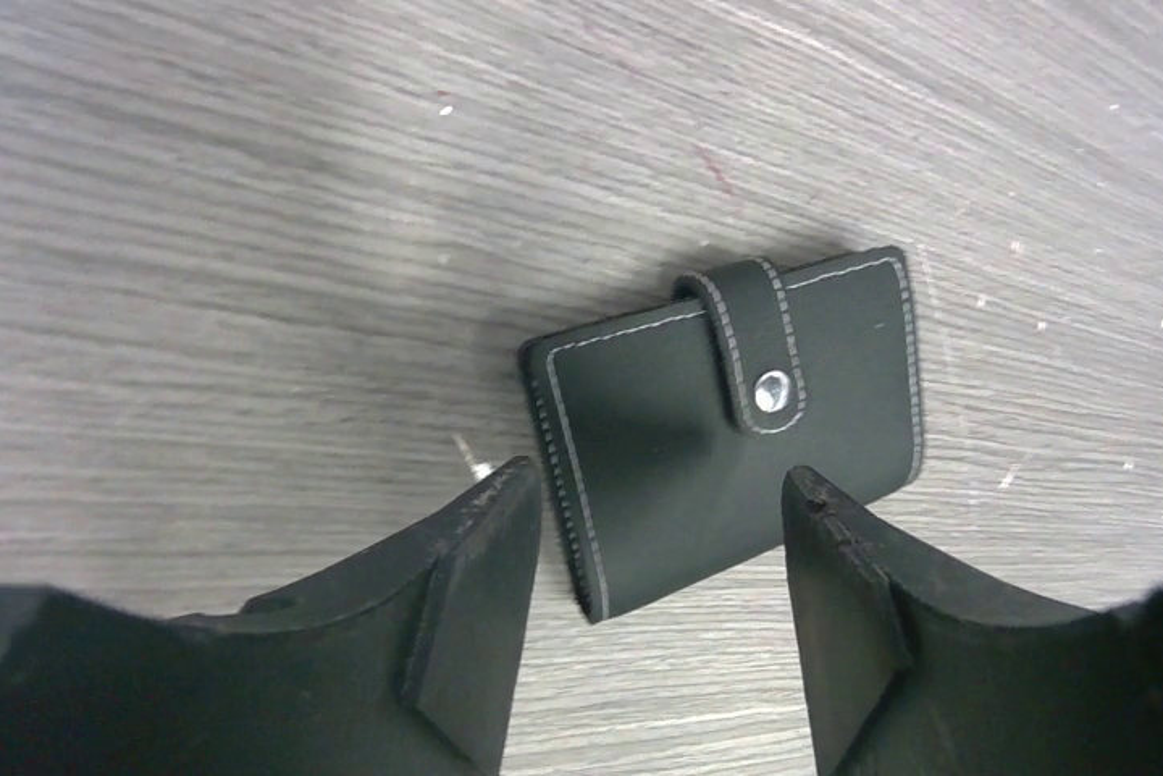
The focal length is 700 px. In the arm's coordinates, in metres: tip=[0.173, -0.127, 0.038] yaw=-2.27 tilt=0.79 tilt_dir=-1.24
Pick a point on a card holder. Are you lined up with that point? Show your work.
Card holder: at (729, 387)
Where the gripper would land if lowered straight down: (635, 461)
Offset right in the image ≈ 0.023 m
Offset up in the image ≈ 0.016 m
Image right, in the arm's axes = (cos(yaw), sin(yaw)) = (cos(-2.27), sin(-2.27)) = (-0.644, -0.765)
Image up, in the arm's axes = (-sin(yaw), cos(yaw)) = (0.765, -0.644)
Move = offset right · image right + offset up · image up = 0.023 · (-0.644, -0.765) + 0.016 · (0.765, -0.644) = (-0.003, -0.028) m
Goal = tip + move = (0.173, -0.127) + (-0.003, -0.028) = (0.170, -0.155) m
Length of the move = √((-0.003)² + (-0.028)²) = 0.028 m
Lined up (within 0.02 m)? 0.028 ≥ 0.02, so no
